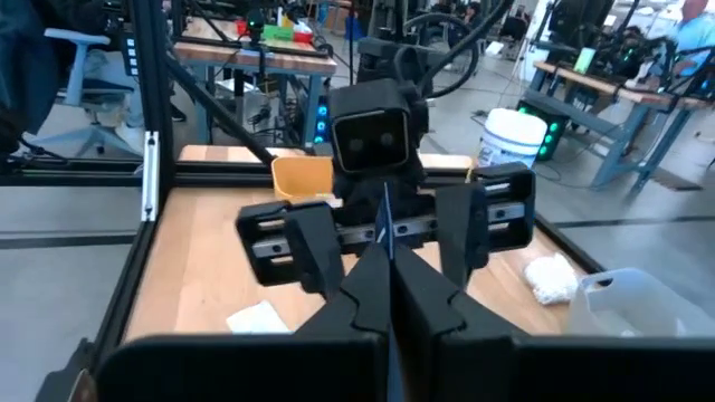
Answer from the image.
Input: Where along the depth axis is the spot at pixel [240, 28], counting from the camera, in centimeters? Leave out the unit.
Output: 193.0
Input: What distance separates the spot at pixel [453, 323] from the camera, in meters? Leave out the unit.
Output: 0.062
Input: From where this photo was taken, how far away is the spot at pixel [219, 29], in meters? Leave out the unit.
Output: 1.866
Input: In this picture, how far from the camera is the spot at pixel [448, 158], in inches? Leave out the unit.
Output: 38.7
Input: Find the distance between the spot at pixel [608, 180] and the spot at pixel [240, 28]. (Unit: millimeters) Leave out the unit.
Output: 3374
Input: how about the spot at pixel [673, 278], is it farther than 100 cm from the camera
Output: Yes
